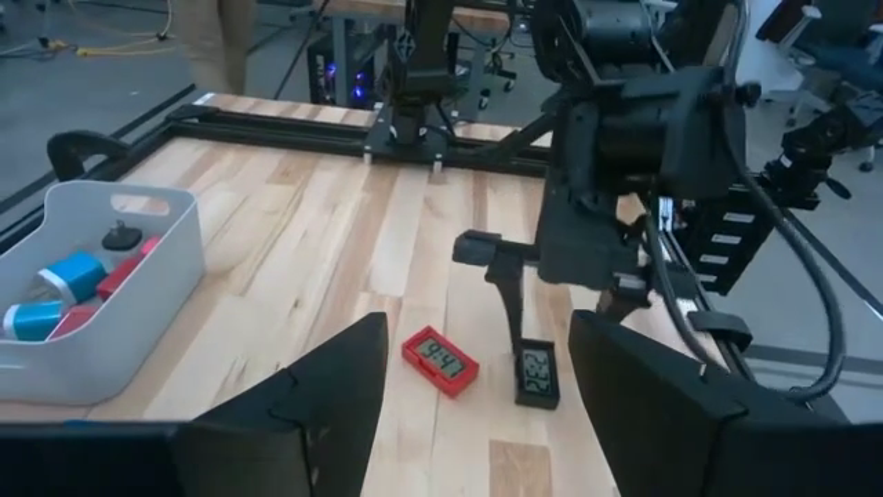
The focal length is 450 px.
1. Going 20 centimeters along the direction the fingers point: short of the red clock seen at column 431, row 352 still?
Yes.
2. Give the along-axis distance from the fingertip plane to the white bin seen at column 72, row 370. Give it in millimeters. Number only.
163
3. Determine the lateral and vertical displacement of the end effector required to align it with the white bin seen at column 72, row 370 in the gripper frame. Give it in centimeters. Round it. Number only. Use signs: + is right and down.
(-27, 13)
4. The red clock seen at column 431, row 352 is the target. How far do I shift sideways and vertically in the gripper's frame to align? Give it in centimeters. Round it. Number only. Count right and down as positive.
(-2, 16)
